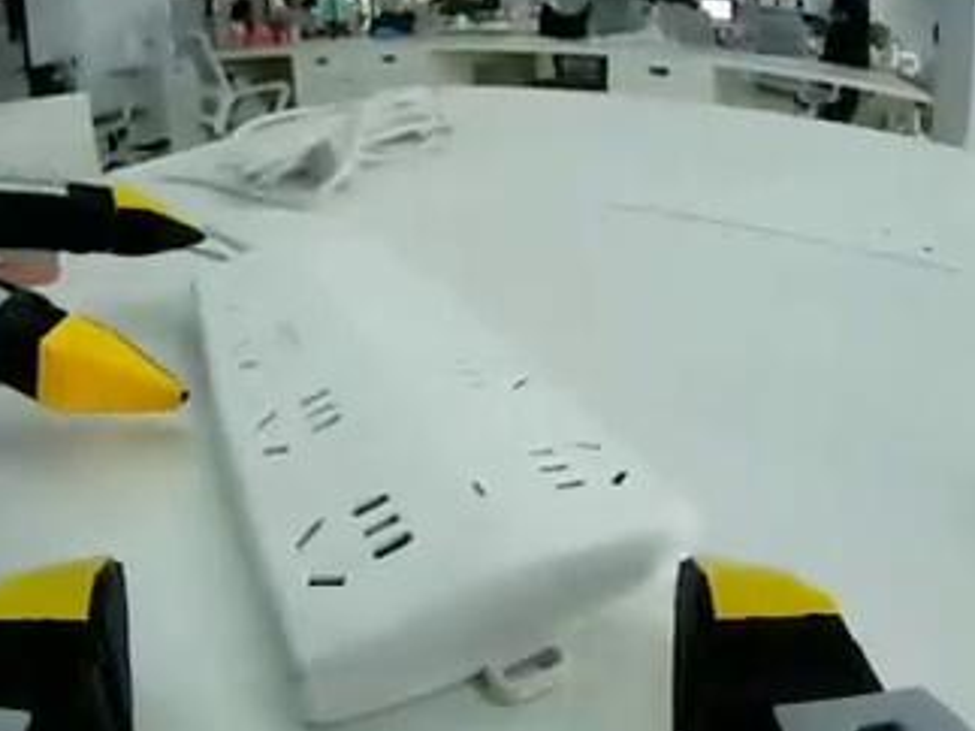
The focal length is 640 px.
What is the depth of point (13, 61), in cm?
442.4
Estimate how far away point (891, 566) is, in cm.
12.1
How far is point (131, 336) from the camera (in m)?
0.277
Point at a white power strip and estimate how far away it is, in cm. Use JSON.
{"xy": [439, 505], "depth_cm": 12.9}
